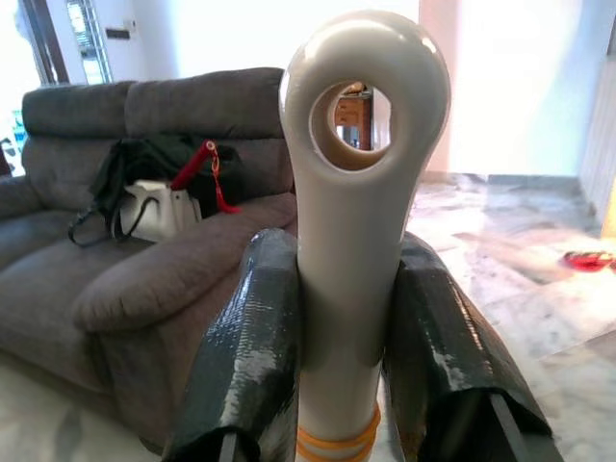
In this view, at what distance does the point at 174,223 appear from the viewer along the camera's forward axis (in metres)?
1.098

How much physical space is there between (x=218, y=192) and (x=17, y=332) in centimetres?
60.6

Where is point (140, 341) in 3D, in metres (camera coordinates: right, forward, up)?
(-0.360, 0.812, -0.234)

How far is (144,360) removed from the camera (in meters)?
0.827

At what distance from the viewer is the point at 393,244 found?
73 mm

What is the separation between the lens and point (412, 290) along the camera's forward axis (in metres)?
0.074

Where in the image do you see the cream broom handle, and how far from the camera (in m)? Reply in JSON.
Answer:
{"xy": [351, 192], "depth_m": 0.065}

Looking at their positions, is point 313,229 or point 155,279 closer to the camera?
point 313,229

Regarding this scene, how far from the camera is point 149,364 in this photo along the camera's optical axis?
2.714 ft

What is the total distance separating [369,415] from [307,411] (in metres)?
0.020

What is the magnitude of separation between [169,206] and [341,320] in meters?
1.089

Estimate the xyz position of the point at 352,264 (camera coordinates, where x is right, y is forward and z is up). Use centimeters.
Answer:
(0.7, 7.1, -0.6)

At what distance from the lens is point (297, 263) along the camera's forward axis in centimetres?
7.8

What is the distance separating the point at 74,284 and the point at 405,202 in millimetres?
1076

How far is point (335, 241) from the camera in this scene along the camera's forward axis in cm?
7.0

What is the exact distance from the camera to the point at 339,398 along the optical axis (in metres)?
0.088

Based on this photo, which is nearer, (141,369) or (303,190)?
(303,190)
